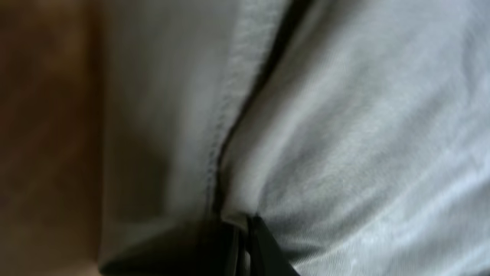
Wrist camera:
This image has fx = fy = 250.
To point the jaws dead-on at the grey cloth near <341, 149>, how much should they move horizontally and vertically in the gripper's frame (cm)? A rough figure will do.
right: 4cm, then up: 2cm

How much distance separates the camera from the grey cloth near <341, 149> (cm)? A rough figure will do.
11cm

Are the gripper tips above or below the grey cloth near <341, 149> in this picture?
below

